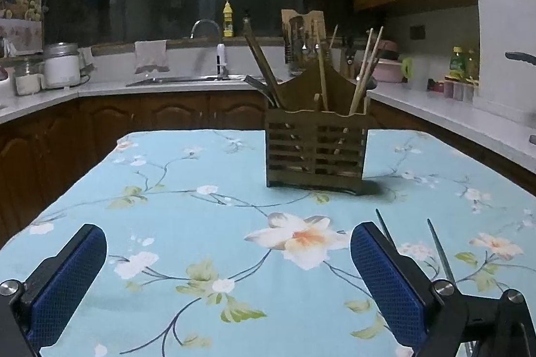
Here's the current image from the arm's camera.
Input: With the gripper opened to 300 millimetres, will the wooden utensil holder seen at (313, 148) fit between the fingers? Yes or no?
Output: yes
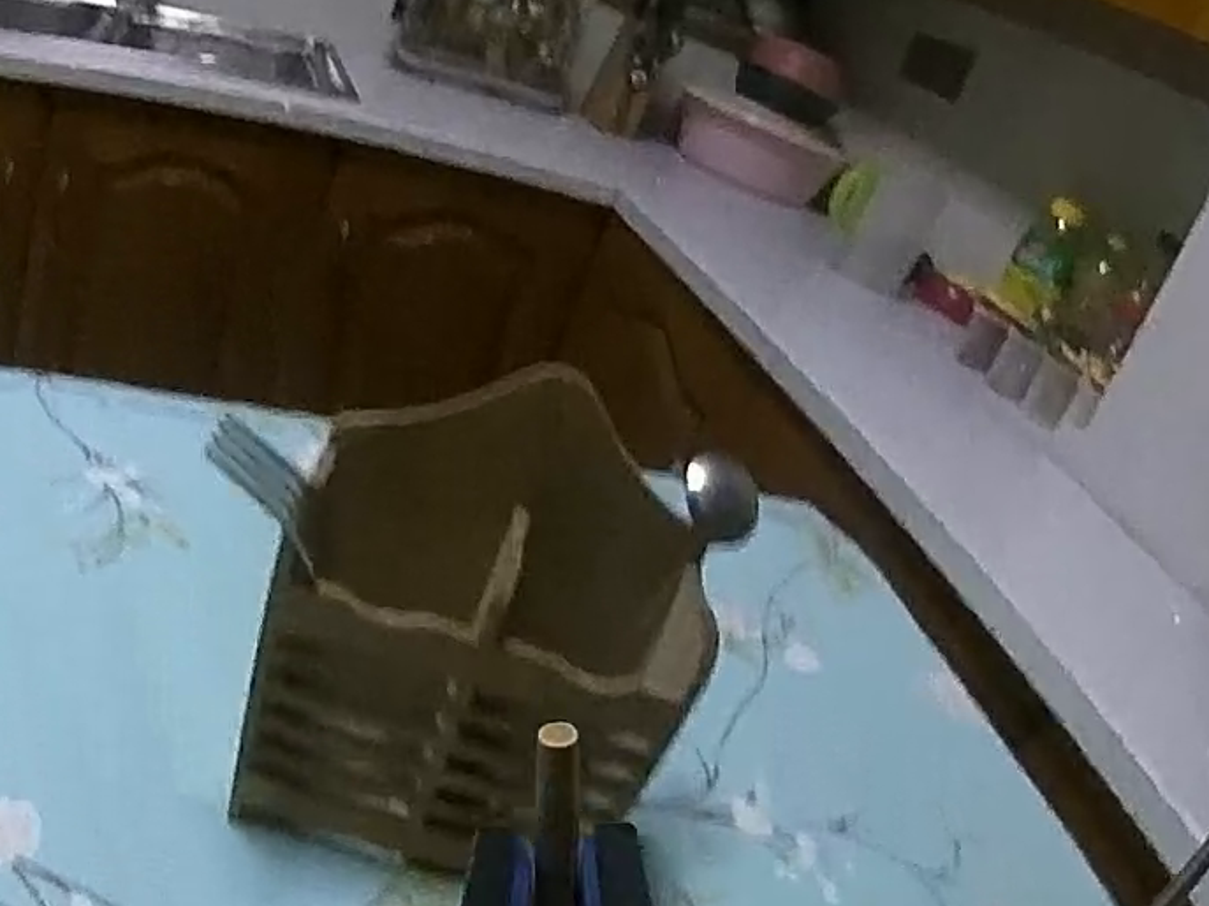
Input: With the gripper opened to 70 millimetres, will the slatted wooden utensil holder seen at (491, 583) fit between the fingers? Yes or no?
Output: no
